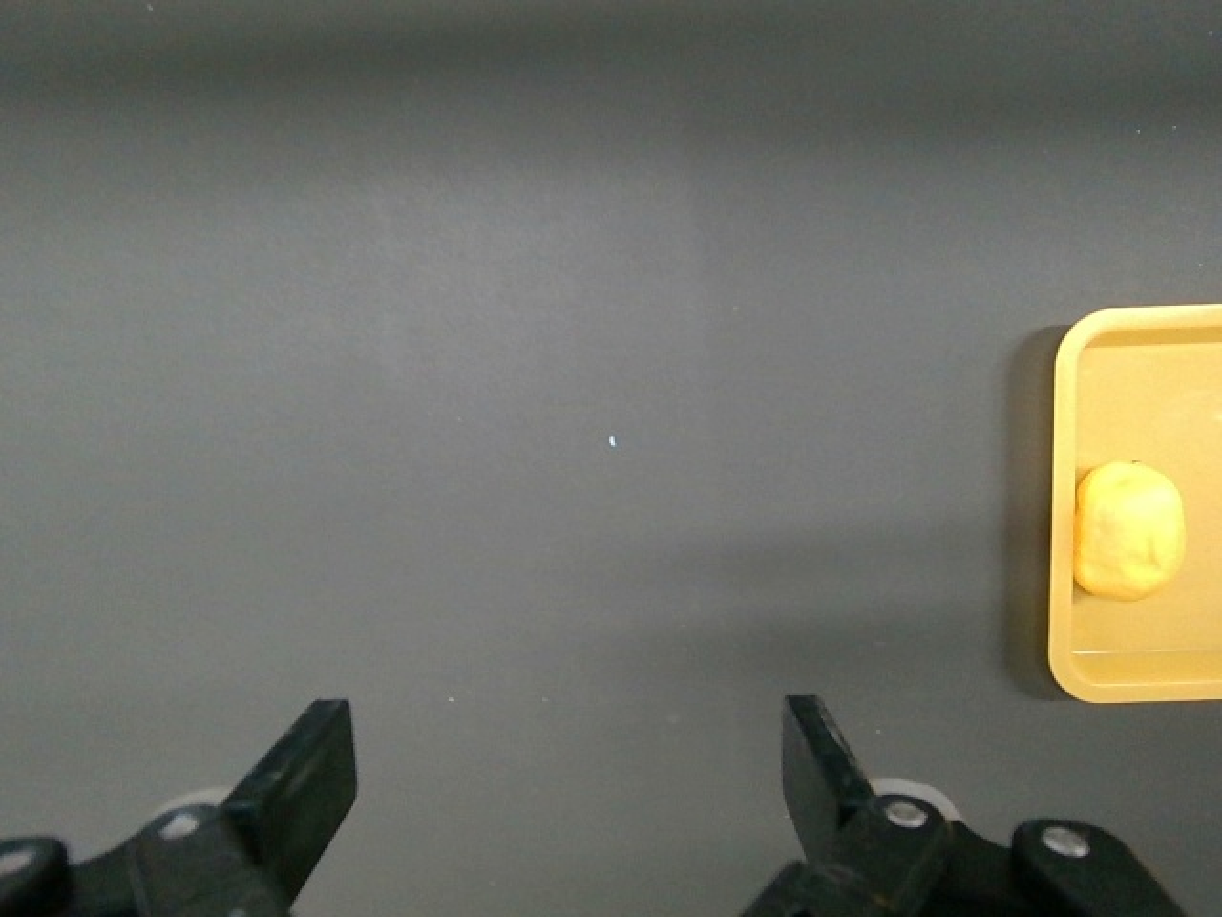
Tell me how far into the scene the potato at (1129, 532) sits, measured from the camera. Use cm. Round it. Estimated at 46 cm.
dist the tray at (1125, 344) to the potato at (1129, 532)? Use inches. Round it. Roughly 5 in in a straight line.
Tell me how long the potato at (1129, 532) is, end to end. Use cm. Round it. Maybe 9 cm.
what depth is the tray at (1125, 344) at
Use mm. It's roughly 494 mm from the lens.
